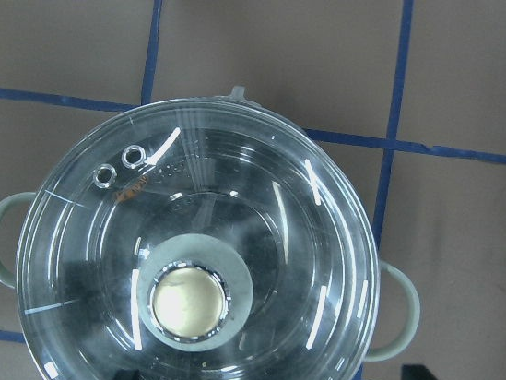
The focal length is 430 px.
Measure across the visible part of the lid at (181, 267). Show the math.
Actual size ~ 23.2 cm
Edge pixels: (17, 267), (377, 267)
Apparent size = 377 - 17 = 360 px
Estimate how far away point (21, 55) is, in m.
0.401
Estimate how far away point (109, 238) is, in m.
0.303
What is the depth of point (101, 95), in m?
0.402
